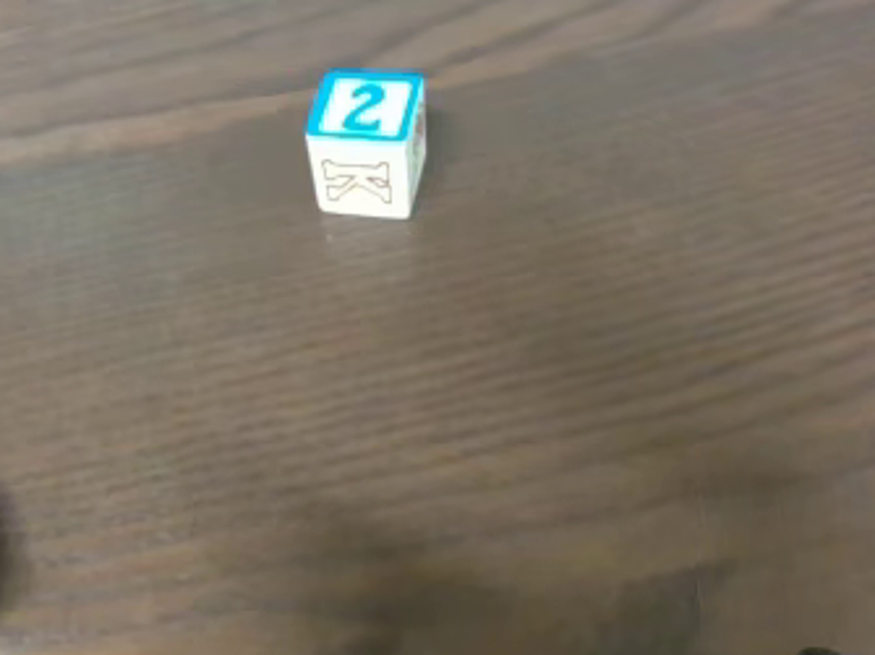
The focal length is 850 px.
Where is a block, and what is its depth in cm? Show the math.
Position in the image: (369, 100)
Edges: (365, 71), (365, 215)
Size in the image = 215 - 71 = 144 px
Real size ~ 4.1 cm
Depth = focal length * real size / size in the image = 850 * 4.1 / 144 = 24.2 cm
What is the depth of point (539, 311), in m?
0.23
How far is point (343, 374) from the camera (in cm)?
23.0
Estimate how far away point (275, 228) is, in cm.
26.0
